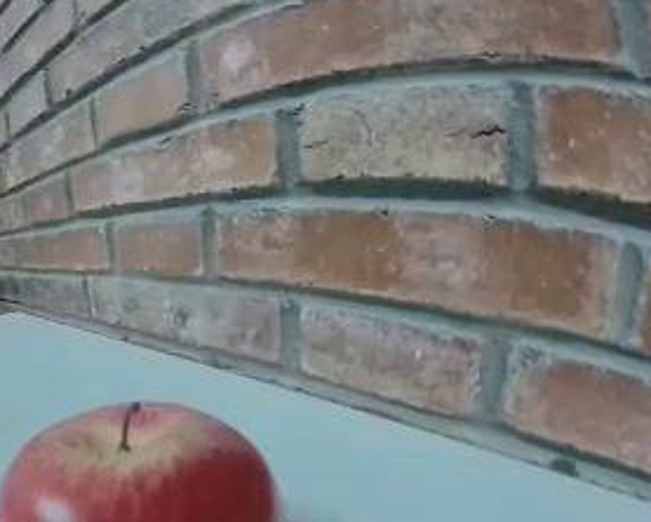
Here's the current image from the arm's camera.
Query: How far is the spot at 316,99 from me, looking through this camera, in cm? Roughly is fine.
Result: 21 centimetres or so.
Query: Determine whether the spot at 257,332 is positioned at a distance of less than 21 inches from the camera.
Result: Yes.
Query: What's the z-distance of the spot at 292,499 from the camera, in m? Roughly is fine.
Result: Estimated at 0.15 metres.
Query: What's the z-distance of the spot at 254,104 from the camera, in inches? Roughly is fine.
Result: That's 9 inches.
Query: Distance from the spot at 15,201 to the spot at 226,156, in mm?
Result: ~351 millimetres
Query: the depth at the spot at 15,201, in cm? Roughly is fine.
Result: The depth is 36 centimetres.
